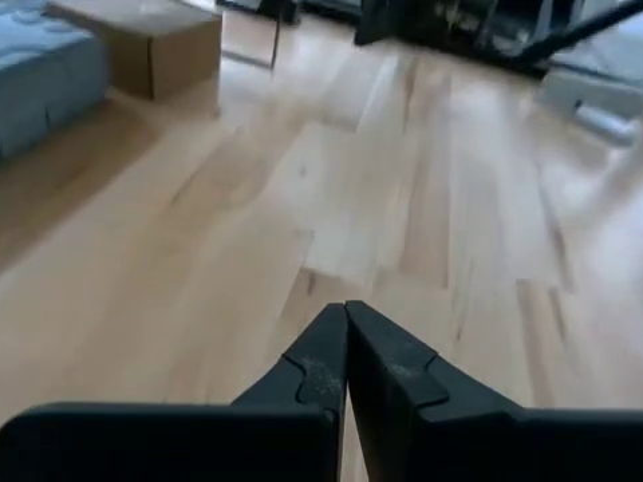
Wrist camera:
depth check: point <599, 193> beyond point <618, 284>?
Yes.
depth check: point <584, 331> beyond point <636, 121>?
No.
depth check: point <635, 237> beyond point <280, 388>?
Yes.
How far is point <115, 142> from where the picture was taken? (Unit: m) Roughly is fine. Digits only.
0.30
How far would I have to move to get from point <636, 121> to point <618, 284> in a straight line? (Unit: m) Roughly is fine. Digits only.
0.39
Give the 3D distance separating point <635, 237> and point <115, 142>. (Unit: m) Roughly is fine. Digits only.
0.40
